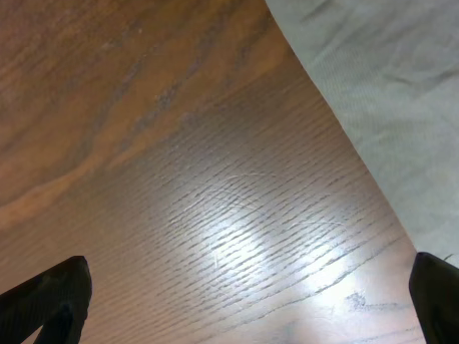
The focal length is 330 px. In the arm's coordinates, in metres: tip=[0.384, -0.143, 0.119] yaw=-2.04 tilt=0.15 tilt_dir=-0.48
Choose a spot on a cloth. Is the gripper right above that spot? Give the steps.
Cloth: at (451, 103)
Spot straight below the gripper: (248, 161)
Error right in the picture ≈ 0.126 m
Error up in the picture ≈ 0.039 m
Picture right, in the arm's axes = (cos(yaw), sin(yaw)) = (cos(-2.04), sin(-2.04)) = (-0.452, -0.892)
Picture up, in the arm's axes = (-sin(yaw), cos(yaw)) = (0.892, -0.452)
Move = error right * picture right + error up * picture up = 0.126 * (-0.452, -0.892) + 0.039 * (0.892, -0.452) = (-0.022, -0.130) m
Goal = tip + move = (0.384, -0.143) + (-0.022, -0.130) = (0.362, -0.273) m
Length of the move = sqrt((-0.022)^2 + (-0.130)^2) = 0.132 m
Lined up (within 0.02 m)? 0.132 >= 0.02, so no
